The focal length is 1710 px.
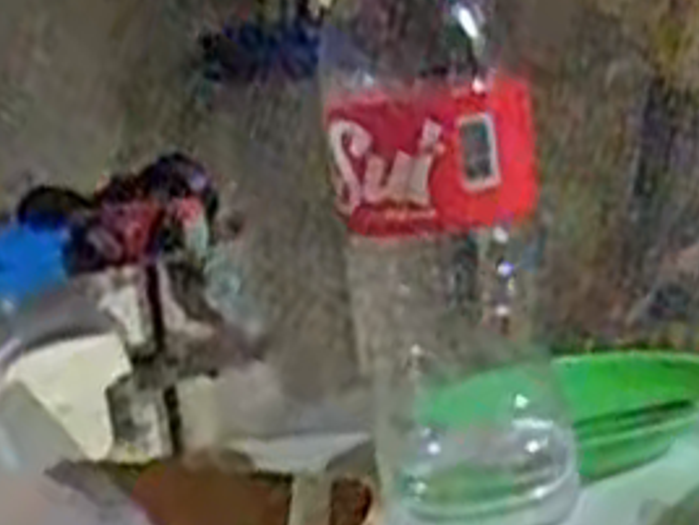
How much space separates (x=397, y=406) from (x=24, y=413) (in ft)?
0.515

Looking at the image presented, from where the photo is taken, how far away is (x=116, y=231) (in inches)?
38.62

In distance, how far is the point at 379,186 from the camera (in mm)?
711

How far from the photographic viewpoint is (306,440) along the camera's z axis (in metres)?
1.058

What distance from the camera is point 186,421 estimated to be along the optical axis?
103.5cm

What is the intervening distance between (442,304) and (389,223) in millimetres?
54

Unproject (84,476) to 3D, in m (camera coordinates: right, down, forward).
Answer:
(-0.108, 0.089, 0.729)

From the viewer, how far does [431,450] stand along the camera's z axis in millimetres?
747

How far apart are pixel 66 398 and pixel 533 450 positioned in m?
0.296

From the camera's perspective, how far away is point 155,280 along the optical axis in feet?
3.267

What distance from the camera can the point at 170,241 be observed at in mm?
995

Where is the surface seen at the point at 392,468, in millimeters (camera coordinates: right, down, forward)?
(19, 90, 749)

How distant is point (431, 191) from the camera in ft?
2.292

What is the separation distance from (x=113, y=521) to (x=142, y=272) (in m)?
0.306

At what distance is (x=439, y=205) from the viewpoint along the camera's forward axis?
27.69 inches

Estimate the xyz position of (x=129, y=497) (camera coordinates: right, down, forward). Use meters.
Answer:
(-0.088, 0.096, 0.717)
